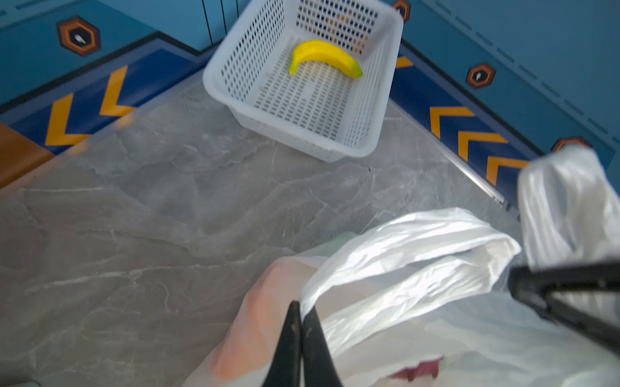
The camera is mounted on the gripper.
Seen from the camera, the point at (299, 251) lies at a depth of 350 mm.
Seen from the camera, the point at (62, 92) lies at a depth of 307 mm.
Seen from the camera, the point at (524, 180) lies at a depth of 110 mm.
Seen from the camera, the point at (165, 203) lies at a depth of 338 mm.
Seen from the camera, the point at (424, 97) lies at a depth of 507 mm.
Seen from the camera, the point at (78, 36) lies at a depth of 282 mm.
